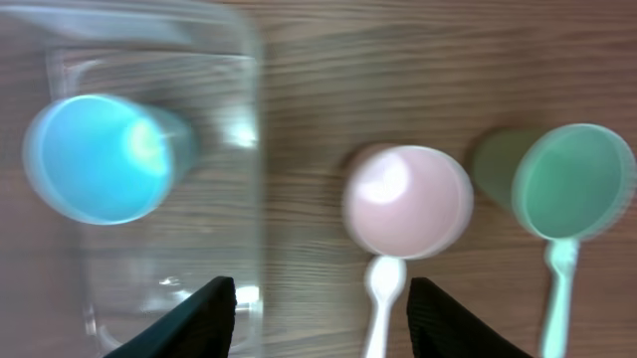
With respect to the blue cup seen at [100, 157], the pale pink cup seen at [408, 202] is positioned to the right in the frame.
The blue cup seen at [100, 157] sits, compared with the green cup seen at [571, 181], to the left in the photo.
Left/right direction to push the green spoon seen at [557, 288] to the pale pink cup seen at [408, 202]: left.
